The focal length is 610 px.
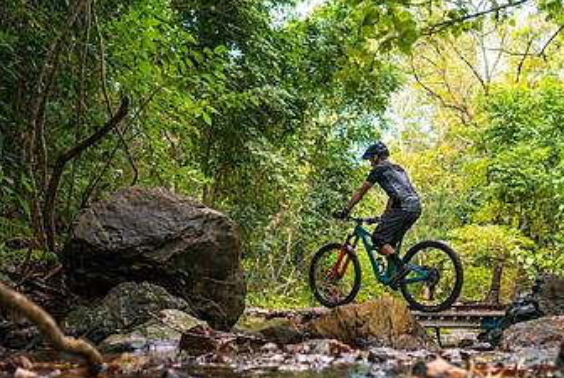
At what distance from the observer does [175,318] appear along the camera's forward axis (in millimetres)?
5376

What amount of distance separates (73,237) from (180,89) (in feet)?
14.0

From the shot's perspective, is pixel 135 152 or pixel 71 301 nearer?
pixel 71 301

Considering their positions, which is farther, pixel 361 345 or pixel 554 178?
pixel 554 178

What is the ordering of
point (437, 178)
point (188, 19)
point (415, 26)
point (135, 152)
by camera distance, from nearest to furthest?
point (415, 26) < point (135, 152) < point (188, 19) < point (437, 178)

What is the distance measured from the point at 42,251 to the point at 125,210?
2.83ft

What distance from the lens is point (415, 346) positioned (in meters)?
6.03

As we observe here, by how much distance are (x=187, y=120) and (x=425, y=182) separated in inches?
584

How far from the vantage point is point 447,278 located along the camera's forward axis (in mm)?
10196

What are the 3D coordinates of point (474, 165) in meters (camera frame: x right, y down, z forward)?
(5.57, -0.70, 17.13)

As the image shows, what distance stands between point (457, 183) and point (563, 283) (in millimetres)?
13149

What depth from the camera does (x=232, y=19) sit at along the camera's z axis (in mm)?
13613

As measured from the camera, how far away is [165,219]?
6.67m

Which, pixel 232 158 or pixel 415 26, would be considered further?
pixel 232 158

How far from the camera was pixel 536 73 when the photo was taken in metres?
20.6

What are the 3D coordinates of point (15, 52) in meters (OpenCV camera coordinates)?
(-2.48, -1.26, 6.29)

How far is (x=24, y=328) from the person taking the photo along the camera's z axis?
5.08m

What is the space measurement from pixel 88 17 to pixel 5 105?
1.99m

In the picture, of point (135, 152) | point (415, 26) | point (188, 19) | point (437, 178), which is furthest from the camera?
point (437, 178)

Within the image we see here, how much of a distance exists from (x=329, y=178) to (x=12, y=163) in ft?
42.6

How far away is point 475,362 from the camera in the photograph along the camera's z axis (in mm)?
3971

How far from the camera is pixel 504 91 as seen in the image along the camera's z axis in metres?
16.9

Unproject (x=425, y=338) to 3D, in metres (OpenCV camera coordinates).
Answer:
(1.57, 1.64, 6.43)
